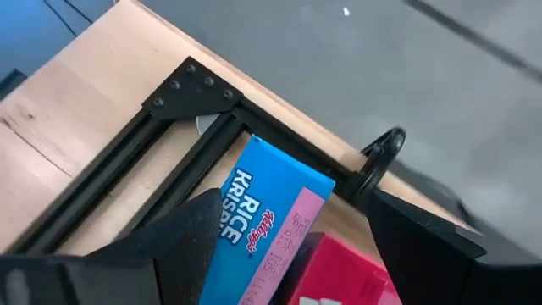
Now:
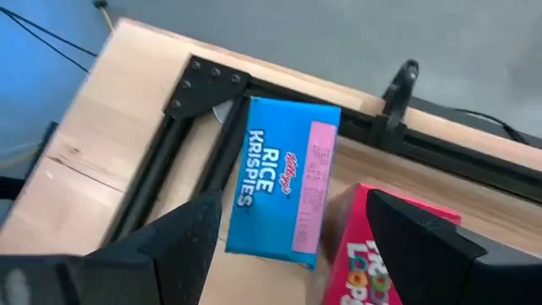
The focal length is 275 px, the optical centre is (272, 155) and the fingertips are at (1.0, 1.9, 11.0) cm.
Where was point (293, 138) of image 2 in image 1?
[278, 197]
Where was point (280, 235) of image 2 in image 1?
[228, 294]
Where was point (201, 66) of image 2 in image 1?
[195, 71]
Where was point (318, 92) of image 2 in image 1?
[303, 130]
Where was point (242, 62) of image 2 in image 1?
[237, 78]
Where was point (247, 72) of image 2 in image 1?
[240, 90]
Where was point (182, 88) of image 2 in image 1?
[170, 87]
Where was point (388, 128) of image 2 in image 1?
[363, 187]
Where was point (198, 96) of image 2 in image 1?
[184, 100]
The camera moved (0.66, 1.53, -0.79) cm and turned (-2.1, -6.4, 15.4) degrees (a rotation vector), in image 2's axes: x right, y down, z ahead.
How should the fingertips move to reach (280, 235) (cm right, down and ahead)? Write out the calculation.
Match in image 1: (228, 294)
Lens distortion: small
With the camera's turn undone = (228, 294) rotated by (2.1, 6.4, -15.4) degrees = (295, 284)
Parallax in y = 284 - 235 = 49 px
Pixels from centre = 284 - 155 = 129 px
Depth = (focal length × move down - pixels from centre × move ahead) / parallax = (275 × 1.53 - 129 × (-0.79)) / 49 = (420.75 - (-101.91)) / 49 = 522.66 / 49 = 10.7 cm
Right of the camera = (x - centre x) × depth / focal length = (280 - 272) × 10.7 / 275 = 0.3 cm
Down from the camera = (y - centre y) × depth / focal length = (235 - 155) × 10.7 / 275 = 3.1 cm
From the fingertips = (right, down, depth) - fingertips = (0.3, 3.1, 10.7) - (1.0, 1.9, 11.0) = (-0.7, 1.2, -0.3) cm
Is that point where the fingertips would close? maybe
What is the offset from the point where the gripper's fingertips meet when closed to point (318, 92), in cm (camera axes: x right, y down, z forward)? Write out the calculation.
Match in image 1: (303, 130)
Lens distortion: small
With the camera's turn undone = (303, 130) rotated by (2.1, 6.4, -15.4) degrees = (325, 108)
Parallax in y = 108 - 92 = 16 px
Pixels from centre = 108 - 155 = -47 px
Depth = (focal length × move down - pixels from centre × move ahead) / parallax = (275 × 1.53 - (-47) × (-0.79)) / 16 = (420.75 - 37.13) / 16 = 383.62 / 16 = 24.0 cm
Right of the camera = (x - centre x) × depth / focal length = (318 - 272) × 24.0 / 275 = 4.0 cm
Down from the camera = (y - centre y) × depth / focal length = (92 - 155) × 24.0 / 275 = -5.5 cm
From the fingertips = (right, down, depth) - fingertips = (4.0, -5.5, 24.0) - (1.0, 1.9, 11.0) = (3.0, -7.4, 13.0) cm
Is that point where the fingertips would close? no
